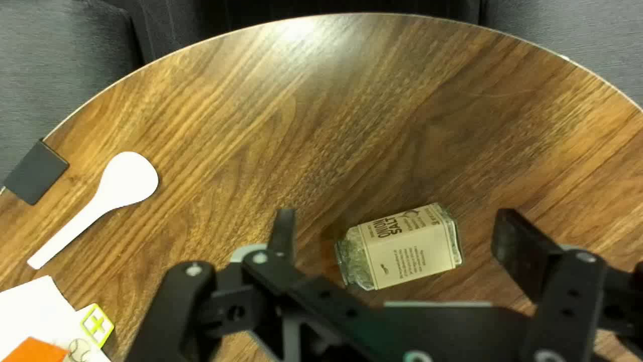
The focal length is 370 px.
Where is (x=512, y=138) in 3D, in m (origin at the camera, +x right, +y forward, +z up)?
(0.152, 0.297, 0.035)

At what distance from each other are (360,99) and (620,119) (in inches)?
8.23

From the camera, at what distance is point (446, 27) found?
0.269 meters

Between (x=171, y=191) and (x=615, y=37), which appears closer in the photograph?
(x=171, y=191)

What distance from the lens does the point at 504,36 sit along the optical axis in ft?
0.894

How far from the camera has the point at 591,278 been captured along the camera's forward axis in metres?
0.102

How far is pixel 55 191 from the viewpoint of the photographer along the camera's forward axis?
29.8cm

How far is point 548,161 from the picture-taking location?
0.305 meters

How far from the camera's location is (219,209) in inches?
12.13

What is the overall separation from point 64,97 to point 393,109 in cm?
93.7

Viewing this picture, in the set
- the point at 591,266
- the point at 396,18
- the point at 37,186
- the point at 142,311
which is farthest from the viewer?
the point at 142,311

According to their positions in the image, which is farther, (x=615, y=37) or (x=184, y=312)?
(x=615, y=37)

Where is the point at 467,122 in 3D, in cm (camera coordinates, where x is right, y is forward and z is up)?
(11.4, 29.2, 4.7)

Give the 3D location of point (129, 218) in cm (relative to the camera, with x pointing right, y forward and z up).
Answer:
(-16.2, 30.8, -3.1)

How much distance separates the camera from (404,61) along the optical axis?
10.85 inches

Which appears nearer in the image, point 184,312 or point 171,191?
point 184,312

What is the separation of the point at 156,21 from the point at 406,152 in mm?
887

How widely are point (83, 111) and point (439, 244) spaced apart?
28.7 centimetres

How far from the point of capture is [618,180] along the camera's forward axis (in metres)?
0.312

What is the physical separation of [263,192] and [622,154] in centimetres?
29.8

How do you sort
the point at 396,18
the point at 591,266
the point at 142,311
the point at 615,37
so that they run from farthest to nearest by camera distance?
the point at 615,37, the point at 142,311, the point at 396,18, the point at 591,266

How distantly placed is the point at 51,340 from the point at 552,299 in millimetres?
355

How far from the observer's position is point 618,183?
0.312 metres
